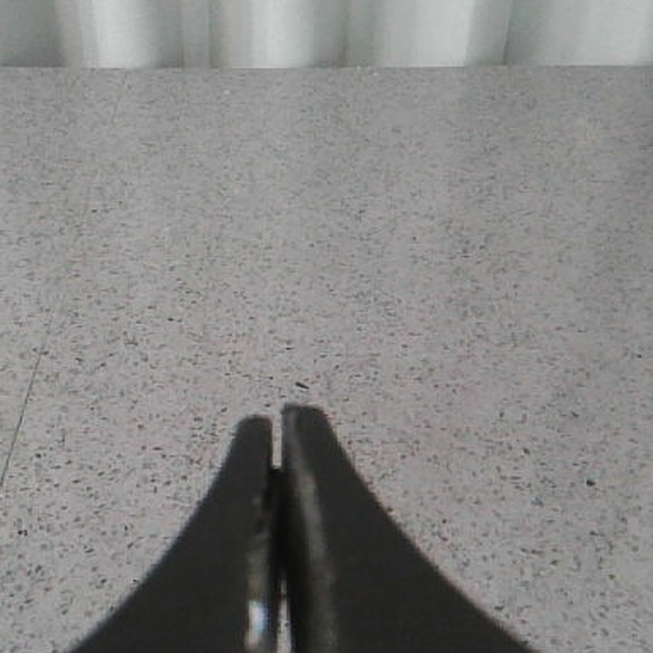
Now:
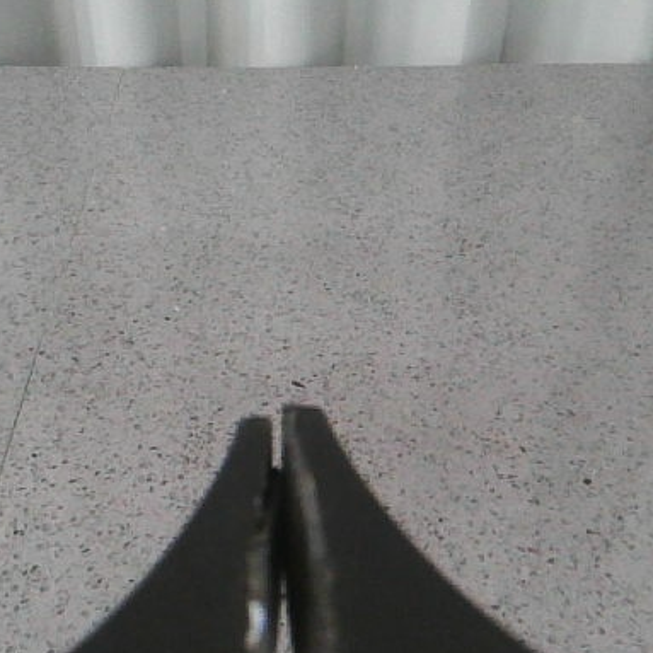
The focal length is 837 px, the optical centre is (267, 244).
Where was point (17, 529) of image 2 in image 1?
[22, 529]
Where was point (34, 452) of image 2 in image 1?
[38, 452]
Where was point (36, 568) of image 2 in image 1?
[41, 568]
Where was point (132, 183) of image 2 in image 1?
[135, 184]
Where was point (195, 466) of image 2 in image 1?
[198, 466]
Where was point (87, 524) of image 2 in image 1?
[91, 524]
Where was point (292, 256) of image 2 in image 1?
[295, 257]
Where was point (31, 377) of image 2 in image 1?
[35, 377]
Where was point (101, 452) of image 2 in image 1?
[105, 453]
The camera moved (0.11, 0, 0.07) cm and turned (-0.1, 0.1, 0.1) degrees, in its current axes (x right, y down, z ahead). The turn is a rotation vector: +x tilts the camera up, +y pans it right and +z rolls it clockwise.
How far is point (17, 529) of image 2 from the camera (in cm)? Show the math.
Same point in image 1: (22, 529)
Lens distortion: small
Corrected for the turn = (22, 529) rotated by (0.1, -0.1, -0.1) degrees = (21, 528)
Parallax in x = 21 - 17 = 4 px, too small to triangulate
Depth by eye ~ 31.9 cm
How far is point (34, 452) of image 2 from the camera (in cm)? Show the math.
Same point in image 1: (38, 452)
Lens distortion: small
Corrected for the turn = (38, 452) rotated by (0.1, -0.1, -0.1) degrees = (37, 451)
Parallax in x = 37 - 34 = 3 px, too small to triangulate
Depth by eye ~ 34.9 cm
